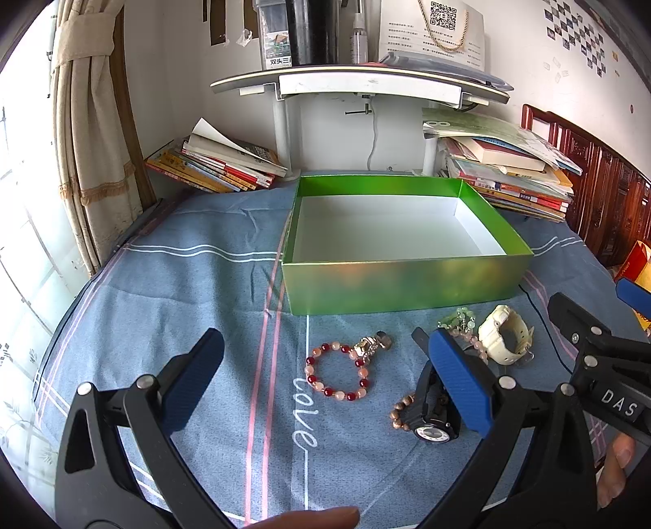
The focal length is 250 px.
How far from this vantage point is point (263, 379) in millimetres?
205

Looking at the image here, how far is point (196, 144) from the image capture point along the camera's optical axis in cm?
39.2

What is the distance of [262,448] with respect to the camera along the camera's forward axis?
152 millimetres

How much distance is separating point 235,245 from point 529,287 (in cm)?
44.1

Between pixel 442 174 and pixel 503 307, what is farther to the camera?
pixel 442 174

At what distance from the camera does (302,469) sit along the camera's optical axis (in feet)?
0.458

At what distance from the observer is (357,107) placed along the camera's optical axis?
0.522 m

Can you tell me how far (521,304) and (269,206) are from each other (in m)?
0.438

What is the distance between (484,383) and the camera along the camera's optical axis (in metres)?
0.062

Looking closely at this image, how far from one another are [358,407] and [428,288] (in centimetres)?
13.4

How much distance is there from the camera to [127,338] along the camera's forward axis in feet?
0.752

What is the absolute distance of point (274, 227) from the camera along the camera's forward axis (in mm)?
394

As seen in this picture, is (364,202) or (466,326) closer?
(466,326)

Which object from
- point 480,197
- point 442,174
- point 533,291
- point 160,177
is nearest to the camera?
point 533,291

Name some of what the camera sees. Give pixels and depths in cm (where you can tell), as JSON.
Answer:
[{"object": "brown beaded bracelet", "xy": [395, 415]}, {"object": "metal charm", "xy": [366, 348], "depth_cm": 21.6}, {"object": "black wristwatch", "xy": [433, 423], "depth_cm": 13.6}]

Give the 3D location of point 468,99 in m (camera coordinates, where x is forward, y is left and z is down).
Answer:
(0.284, -0.222, -0.246)

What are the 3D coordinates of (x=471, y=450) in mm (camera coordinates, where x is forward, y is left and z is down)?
(134, -121, 159)

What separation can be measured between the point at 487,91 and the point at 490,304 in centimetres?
30.7
